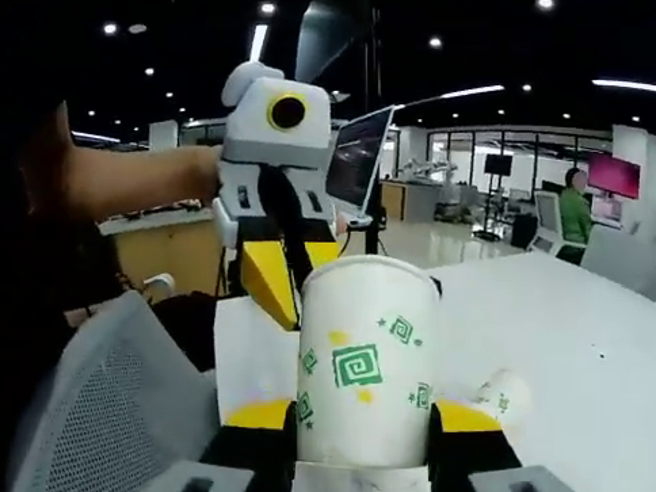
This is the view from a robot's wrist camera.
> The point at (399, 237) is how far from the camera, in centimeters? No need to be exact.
387 centimeters.
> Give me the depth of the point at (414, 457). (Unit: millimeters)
78 millimeters.
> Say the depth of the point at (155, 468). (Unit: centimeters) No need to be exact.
16 centimeters.
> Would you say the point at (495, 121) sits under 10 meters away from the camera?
Yep.
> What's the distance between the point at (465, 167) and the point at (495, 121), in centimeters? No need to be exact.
119 centimeters.
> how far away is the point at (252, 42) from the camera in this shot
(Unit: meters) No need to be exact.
2.49 meters.
